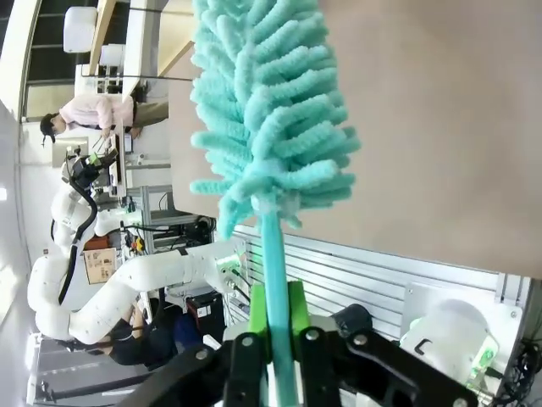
The distance between the lens and point 503,345 is 35.8 cm.
The distance between the lens and point 412,392 is 7.9 cm.
The distance between the lens and point 450,75 is 30.4 cm.
The distance between the lens and point 143,70 is 163.8 cm.
The distance between the lens and point 394,44 is 35.8 cm.
The distance between the lens and point 43,215 is 482.4 cm.
Point 396,376 lies at roughly 8.3 cm from the camera.
